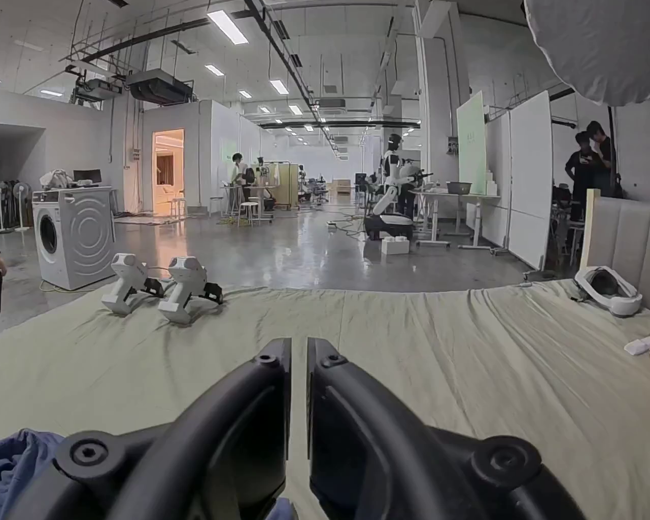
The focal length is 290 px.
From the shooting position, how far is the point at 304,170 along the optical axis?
22.720ft

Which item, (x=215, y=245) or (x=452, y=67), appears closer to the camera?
(x=215, y=245)

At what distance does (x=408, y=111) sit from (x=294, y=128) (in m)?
3.021

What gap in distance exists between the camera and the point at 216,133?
20.723 feet

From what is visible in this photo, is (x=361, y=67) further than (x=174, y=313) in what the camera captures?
Yes

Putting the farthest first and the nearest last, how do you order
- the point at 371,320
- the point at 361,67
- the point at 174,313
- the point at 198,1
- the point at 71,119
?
the point at 361,67, the point at 71,119, the point at 198,1, the point at 371,320, the point at 174,313

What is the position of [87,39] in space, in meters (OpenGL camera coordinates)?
(-5.440, 4.872, -3.623)

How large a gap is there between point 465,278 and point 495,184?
162.0 cm

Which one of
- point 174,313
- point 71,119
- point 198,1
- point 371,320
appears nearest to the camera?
point 174,313

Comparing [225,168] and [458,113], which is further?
[225,168]

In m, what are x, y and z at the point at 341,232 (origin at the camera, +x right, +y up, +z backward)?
(0.276, 0.458, -4.839)

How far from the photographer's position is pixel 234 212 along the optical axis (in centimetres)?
631.1

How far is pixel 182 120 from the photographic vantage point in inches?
240.93

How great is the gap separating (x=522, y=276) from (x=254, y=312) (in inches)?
107.01

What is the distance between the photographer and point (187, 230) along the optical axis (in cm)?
483.7

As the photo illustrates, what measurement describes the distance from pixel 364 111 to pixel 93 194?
679.0 cm

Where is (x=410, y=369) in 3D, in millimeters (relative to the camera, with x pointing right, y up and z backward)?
(180, -232, -568)

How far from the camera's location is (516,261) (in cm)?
299.6

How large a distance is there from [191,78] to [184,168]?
2.452 metres

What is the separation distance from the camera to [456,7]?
4.241 m

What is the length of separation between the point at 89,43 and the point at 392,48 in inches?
290.51

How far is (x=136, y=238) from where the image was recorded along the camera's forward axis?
13.393 ft

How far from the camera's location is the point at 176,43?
4.911 metres
